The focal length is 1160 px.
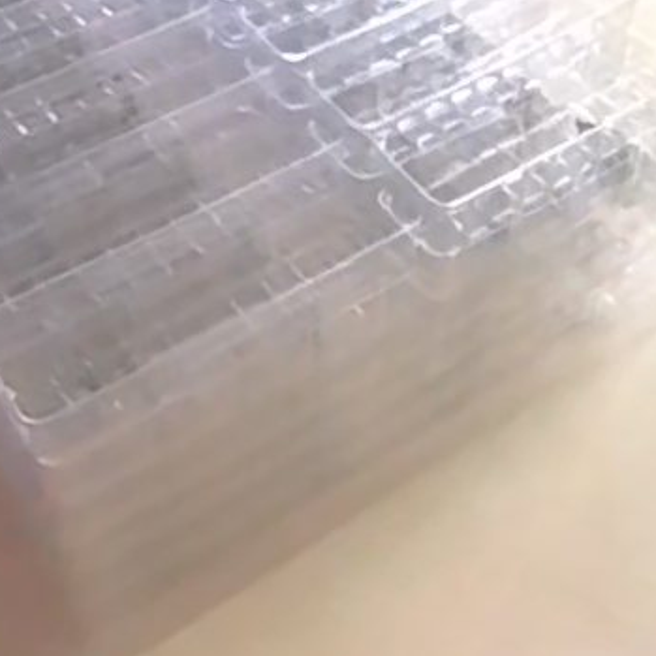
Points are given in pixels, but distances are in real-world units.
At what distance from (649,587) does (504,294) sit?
0.471 feet

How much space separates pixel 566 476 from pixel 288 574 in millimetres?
142

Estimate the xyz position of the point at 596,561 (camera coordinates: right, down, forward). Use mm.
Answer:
(120, 103, 538)

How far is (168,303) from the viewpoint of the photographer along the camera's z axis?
0.452 meters

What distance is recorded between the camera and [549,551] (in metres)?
0.540

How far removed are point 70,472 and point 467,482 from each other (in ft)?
0.727

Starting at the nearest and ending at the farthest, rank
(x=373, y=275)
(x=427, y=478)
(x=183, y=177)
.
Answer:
1. (x=373, y=275)
2. (x=183, y=177)
3. (x=427, y=478)

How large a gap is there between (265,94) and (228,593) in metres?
0.214

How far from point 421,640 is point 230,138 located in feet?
0.748

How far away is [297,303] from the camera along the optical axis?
17.11 inches

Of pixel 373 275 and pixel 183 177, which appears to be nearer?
pixel 373 275

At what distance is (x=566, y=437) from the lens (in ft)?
1.893

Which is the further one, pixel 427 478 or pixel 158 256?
pixel 427 478

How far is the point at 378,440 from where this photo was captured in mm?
510

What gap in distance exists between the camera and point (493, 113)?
497 mm

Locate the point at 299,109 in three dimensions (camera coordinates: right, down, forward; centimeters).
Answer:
(-1.2, -9.4, 49.4)

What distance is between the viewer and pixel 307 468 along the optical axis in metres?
0.486

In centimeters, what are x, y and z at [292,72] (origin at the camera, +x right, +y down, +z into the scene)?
(-1.5, -11.0, 48.9)

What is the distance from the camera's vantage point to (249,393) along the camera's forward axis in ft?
1.445

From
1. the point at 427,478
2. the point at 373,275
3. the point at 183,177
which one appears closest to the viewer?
the point at 373,275

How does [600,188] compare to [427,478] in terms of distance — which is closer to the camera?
[600,188]

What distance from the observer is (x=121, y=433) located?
41.2 cm

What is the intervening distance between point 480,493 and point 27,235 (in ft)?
0.785
